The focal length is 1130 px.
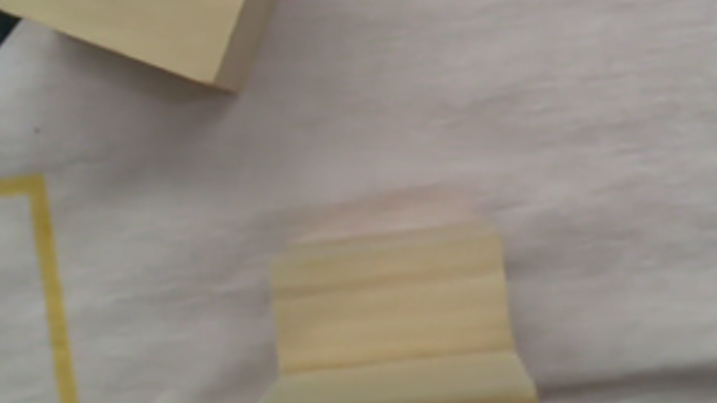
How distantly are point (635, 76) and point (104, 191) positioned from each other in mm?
166

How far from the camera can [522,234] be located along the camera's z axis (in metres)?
0.35

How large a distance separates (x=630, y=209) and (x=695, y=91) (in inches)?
1.63

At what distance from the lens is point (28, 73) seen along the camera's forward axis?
0.35m

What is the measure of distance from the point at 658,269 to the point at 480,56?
0.280 feet

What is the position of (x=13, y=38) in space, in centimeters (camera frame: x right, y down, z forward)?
(-10.4, -4.9, 34.7)

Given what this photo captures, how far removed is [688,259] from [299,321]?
0.423 ft

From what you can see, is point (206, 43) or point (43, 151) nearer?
point (206, 43)

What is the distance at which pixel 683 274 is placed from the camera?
344mm

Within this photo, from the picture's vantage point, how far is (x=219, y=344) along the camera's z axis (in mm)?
349

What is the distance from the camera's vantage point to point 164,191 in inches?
13.71

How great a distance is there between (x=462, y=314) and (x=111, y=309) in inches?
4.76

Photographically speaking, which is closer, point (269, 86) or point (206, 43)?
point (206, 43)

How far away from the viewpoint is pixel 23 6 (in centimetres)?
28.8

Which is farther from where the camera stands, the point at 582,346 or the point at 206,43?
the point at 582,346

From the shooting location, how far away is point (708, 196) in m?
0.34

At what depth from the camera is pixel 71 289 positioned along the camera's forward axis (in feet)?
1.15

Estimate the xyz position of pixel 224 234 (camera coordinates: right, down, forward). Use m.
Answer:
(-0.041, 0.010, 0.348)

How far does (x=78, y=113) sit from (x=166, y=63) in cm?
7.0

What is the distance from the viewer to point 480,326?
28.2 centimetres

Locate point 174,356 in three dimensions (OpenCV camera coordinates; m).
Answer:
(-0.055, 0.047, 0.350)
